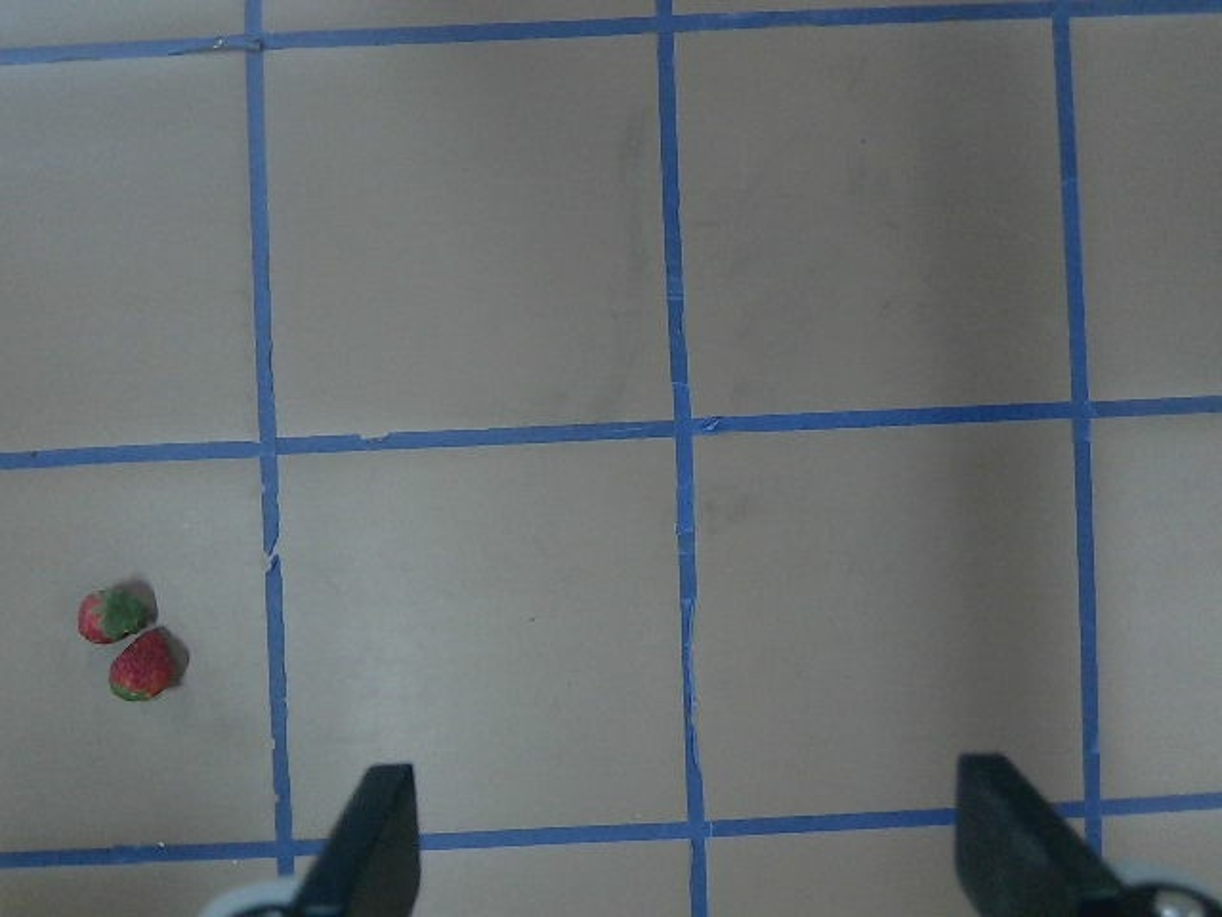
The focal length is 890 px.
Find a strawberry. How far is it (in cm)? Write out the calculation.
Position in the image: (111, 612)
Edge pixels: (79, 616), (149, 616)
Size in pixels = 149 - 79 = 70 px
Real size ≈ 3.8 cm
Depth = focal length * real size / size in pixels = 890 * 3.8 / 70 = 48.3 cm
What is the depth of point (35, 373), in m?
0.518
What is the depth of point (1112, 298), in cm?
52.5
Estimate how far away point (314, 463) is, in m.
0.521
